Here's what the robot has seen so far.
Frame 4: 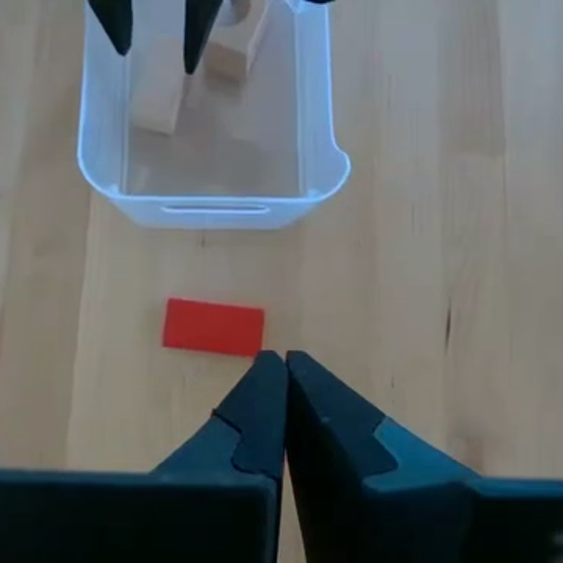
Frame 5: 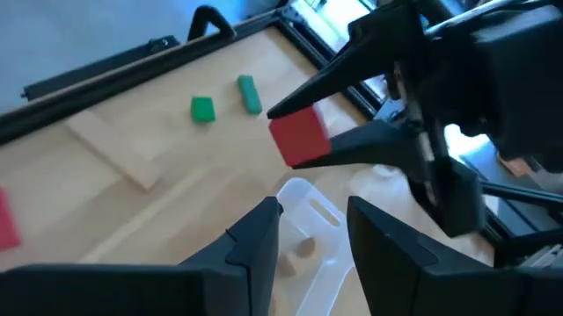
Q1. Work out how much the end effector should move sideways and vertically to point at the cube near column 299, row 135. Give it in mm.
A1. Getting the TCP in line with the cube near column 299, row 135 takes 1 mm to the left and 11 mm up.

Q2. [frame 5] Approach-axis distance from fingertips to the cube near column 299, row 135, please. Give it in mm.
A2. The remaining forward travel before the fingers are even with the cube near column 299, row 135 is 71 mm.

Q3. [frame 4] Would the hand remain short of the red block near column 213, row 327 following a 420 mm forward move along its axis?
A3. No

